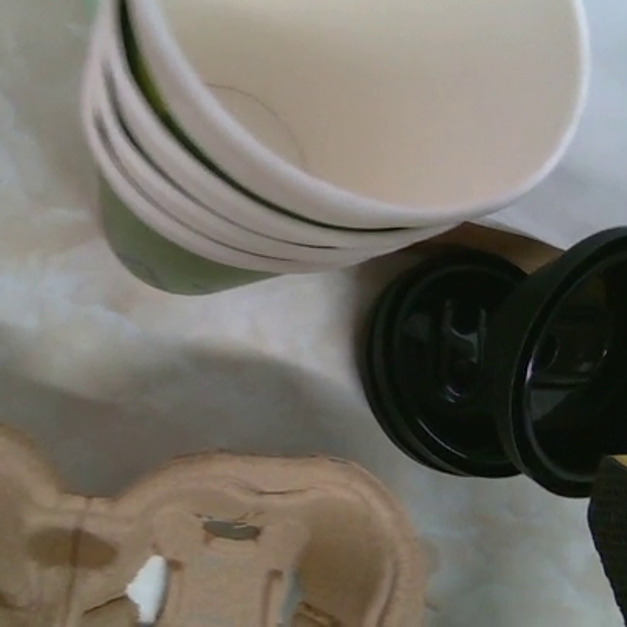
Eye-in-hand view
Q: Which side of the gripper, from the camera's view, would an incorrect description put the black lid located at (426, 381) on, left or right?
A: left
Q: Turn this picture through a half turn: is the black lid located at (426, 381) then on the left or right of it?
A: left
